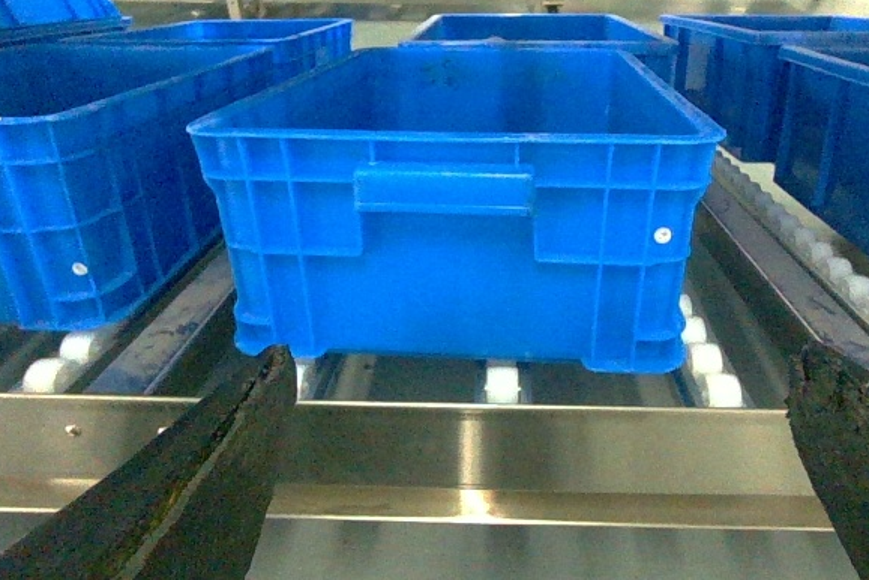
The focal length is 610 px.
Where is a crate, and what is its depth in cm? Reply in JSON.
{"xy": [426, 200], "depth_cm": 34.2}
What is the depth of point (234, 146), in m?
0.35
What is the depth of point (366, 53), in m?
0.72
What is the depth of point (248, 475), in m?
0.08
